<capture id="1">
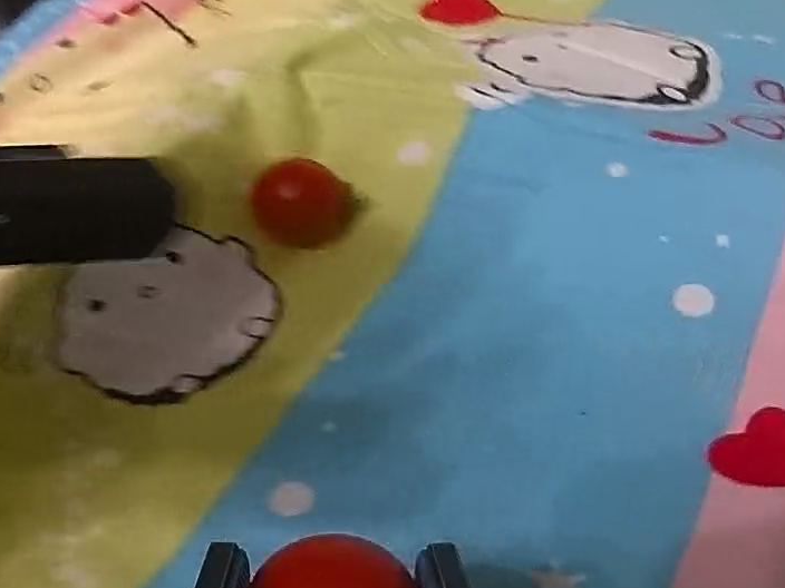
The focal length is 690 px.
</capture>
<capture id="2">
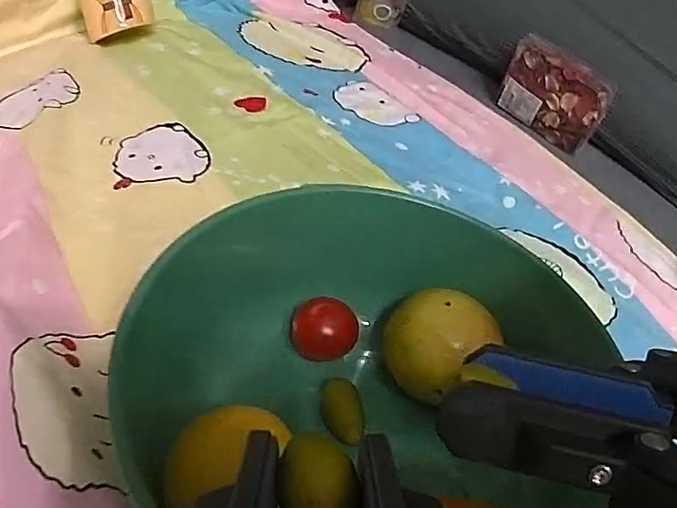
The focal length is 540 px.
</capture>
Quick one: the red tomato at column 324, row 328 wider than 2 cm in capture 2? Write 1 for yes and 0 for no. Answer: 1
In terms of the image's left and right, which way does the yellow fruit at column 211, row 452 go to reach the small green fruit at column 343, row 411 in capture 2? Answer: right
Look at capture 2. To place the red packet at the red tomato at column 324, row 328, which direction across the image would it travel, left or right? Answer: left
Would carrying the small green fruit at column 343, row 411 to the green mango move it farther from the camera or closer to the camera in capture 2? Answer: closer
